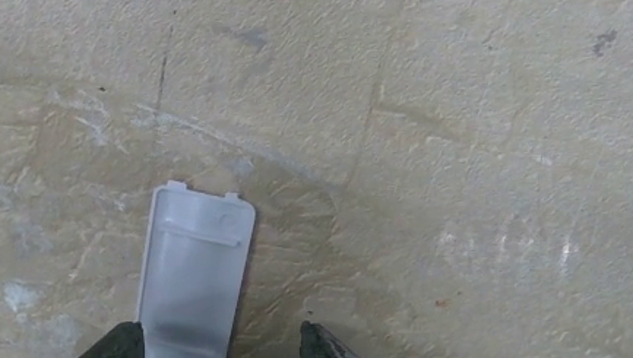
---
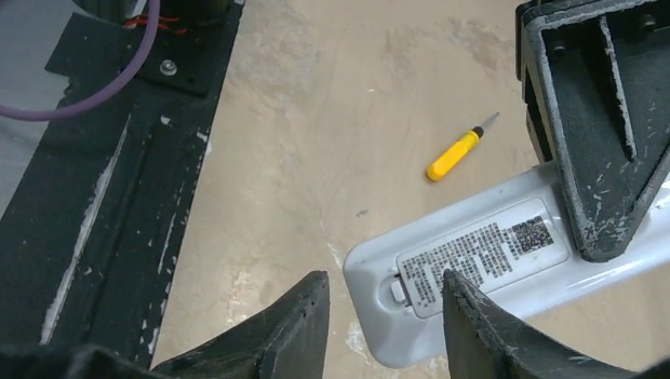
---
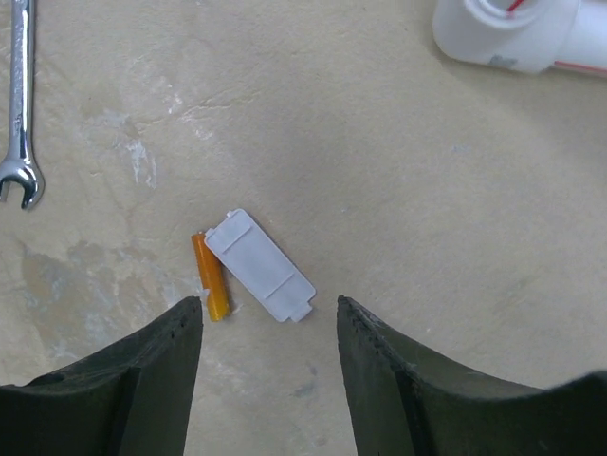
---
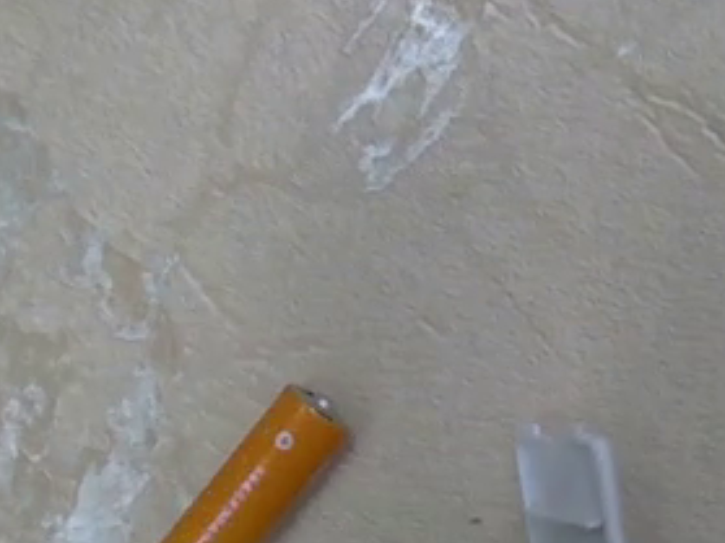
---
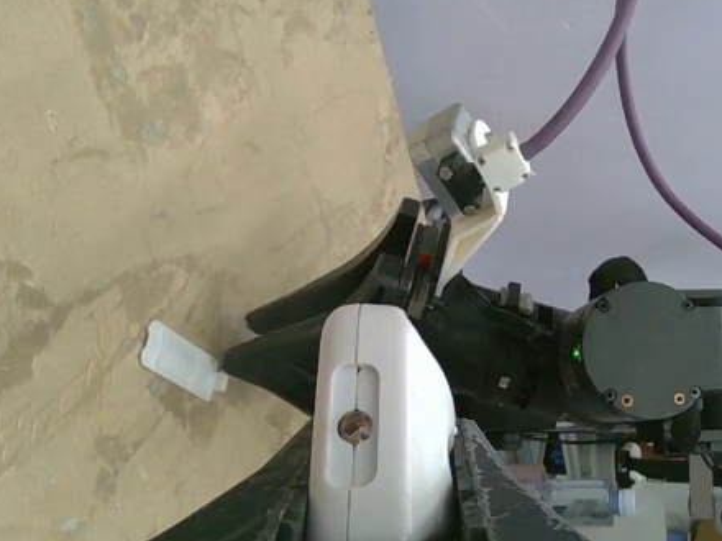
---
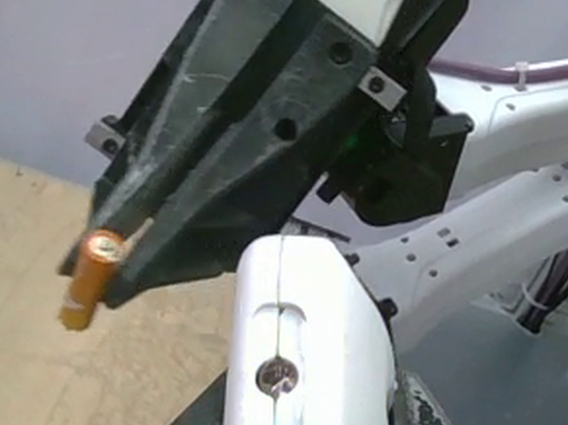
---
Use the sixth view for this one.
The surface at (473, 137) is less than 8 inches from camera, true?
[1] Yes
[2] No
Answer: [2]
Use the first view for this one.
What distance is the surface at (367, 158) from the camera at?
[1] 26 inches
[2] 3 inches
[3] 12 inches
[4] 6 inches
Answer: [4]
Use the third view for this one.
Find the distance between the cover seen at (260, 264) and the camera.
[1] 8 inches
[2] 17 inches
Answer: [1]
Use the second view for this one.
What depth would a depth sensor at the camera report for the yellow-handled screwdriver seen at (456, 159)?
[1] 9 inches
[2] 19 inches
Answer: [2]
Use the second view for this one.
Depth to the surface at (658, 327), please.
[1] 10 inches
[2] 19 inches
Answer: [2]
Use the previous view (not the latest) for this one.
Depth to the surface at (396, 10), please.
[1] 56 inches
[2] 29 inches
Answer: [2]
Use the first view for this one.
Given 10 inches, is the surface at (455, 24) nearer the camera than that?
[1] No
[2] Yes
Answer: [2]
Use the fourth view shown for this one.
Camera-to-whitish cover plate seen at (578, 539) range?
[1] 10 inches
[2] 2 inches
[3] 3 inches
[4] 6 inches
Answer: [4]
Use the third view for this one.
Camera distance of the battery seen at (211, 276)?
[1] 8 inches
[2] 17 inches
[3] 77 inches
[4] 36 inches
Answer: [1]
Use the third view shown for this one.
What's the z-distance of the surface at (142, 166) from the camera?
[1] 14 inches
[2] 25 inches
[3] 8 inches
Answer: [3]
